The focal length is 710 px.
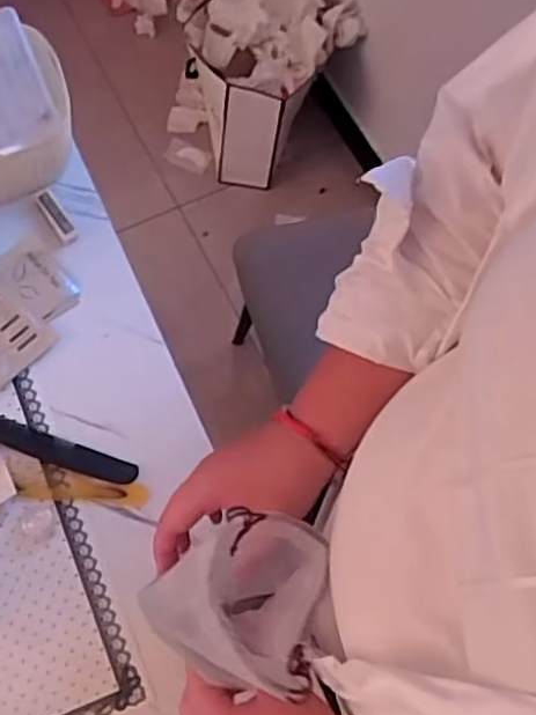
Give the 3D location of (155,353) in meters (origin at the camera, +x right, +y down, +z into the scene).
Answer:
(-0.116, -0.003, 0.694)

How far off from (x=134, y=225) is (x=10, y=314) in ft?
3.026

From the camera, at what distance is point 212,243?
158.5cm

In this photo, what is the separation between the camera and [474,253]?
44.9 centimetres

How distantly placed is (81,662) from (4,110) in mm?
544

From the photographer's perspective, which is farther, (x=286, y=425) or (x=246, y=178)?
(x=246, y=178)

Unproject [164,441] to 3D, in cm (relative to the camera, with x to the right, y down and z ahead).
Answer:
(-10.3, 8.1, 66.7)

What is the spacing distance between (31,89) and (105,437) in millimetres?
366

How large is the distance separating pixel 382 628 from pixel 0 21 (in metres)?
0.630

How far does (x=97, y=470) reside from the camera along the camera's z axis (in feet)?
2.124

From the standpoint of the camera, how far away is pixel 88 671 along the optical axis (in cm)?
58.2

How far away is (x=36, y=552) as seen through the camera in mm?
613

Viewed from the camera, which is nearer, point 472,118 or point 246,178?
point 472,118

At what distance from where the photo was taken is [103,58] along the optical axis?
70.67 inches

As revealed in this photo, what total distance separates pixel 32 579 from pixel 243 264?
2.252 ft

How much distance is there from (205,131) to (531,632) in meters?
1.622

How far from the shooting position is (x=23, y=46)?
2.259ft

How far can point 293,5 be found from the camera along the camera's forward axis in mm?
1504

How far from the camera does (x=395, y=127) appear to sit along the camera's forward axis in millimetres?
1637

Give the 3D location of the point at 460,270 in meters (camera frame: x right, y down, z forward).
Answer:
(0.113, -0.052, 0.454)
